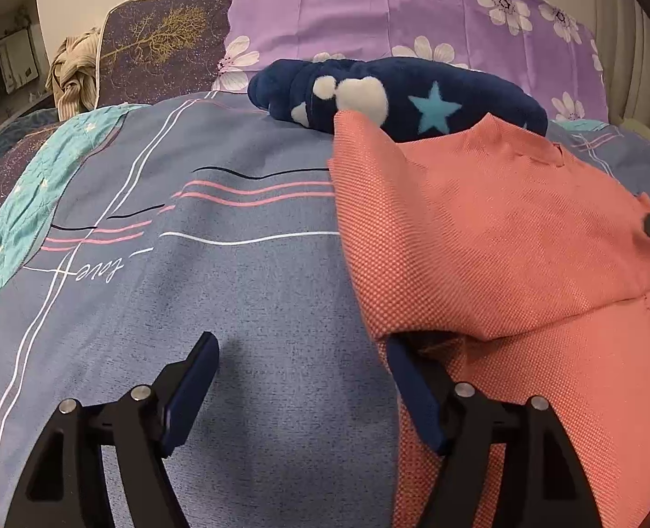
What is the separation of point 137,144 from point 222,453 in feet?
1.35

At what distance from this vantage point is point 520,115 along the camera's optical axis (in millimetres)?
196

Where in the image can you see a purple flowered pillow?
[399,13]

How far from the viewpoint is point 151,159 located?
1.010 feet

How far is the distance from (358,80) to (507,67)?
76.8 centimetres

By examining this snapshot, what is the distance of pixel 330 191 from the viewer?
19.4 centimetres

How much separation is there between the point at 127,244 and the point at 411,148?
0.852ft

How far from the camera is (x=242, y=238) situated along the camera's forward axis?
0.17 meters

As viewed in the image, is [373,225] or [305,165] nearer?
[373,225]

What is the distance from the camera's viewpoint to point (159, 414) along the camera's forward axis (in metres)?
0.06

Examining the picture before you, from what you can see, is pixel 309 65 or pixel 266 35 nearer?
pixel 309 65

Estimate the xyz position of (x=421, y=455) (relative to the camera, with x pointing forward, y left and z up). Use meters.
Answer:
(0.080, -0.035, -0.067)

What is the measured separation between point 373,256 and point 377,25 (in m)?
0.84

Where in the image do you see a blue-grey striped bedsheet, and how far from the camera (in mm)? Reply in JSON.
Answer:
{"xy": [216, 293], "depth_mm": 143}

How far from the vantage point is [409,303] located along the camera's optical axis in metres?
0.09

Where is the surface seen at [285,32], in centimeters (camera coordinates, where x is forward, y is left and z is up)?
(59.8, 9.7, 65.4)

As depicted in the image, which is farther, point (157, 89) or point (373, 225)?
point (157, 89)

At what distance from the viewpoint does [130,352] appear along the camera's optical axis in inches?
4.61

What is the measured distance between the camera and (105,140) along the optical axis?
0.31 m
